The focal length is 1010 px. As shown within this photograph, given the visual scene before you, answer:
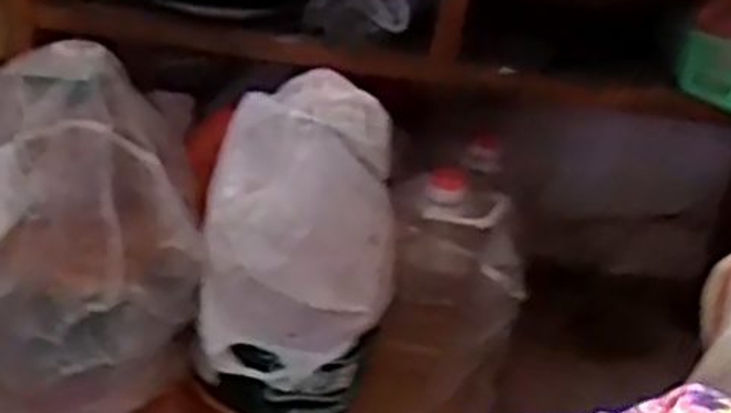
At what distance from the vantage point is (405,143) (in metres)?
1.515

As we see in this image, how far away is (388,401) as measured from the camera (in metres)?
1.382

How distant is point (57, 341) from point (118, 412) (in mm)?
158

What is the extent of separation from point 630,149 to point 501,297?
0.325 metres

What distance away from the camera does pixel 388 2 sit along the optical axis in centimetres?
122.7

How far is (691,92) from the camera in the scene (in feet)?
4.177

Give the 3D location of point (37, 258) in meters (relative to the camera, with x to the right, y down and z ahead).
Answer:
(-0.355, 0.057, 1.069)

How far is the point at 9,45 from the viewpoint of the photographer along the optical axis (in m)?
1.256

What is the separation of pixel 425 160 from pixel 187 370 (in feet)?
1.631

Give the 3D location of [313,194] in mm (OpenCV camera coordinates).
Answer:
(-54, -13, 1038)

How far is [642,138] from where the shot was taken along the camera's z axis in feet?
4.505

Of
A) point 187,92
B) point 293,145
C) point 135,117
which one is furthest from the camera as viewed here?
point 187,92

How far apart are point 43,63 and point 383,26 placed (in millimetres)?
417

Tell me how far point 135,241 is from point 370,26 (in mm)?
400

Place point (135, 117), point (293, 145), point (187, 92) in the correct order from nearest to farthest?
point (293, 145) < point (135, 117) < point (187, 92)

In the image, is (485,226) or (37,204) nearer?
(37,204)

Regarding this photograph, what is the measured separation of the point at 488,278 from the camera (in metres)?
1.224

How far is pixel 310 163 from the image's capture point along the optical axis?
1.034 meters

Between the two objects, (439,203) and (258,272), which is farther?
(439,203)

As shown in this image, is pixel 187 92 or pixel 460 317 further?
pixel 187 92

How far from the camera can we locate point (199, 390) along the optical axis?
1231mm

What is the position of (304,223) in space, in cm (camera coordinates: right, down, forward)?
(-6.3, 1.7, 103.8)

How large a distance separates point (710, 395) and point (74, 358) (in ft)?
2.941
